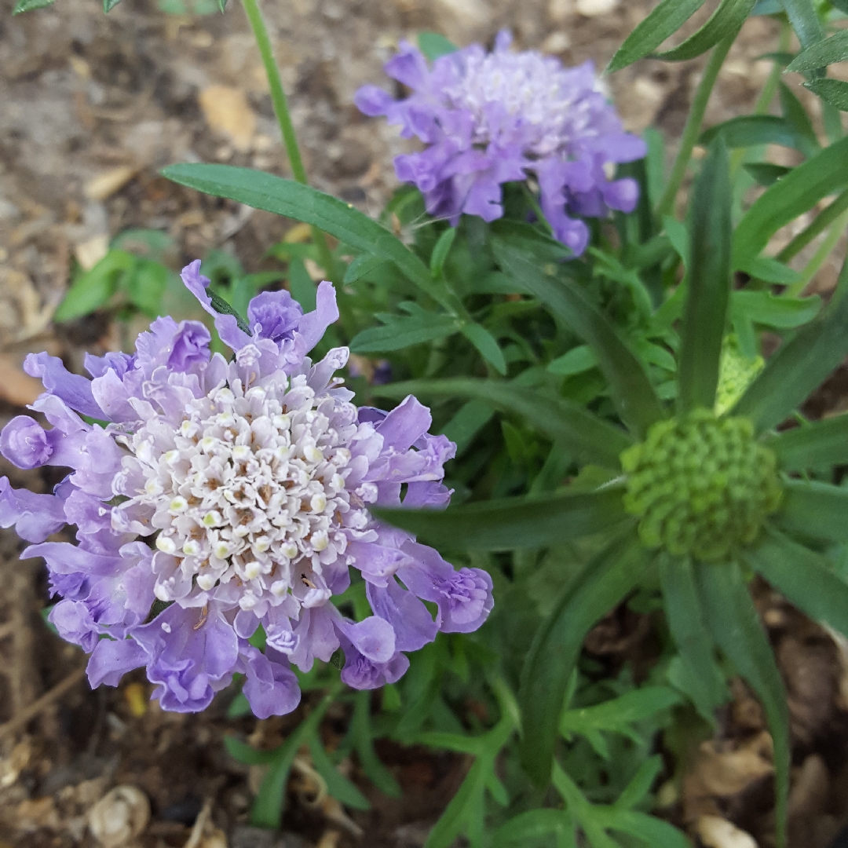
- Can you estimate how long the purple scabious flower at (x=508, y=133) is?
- 0.042 m
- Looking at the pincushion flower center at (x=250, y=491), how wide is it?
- 0.025 m
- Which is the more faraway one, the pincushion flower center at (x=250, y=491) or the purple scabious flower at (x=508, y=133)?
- The purple scabious flower
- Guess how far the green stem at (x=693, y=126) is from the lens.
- 0.170 m
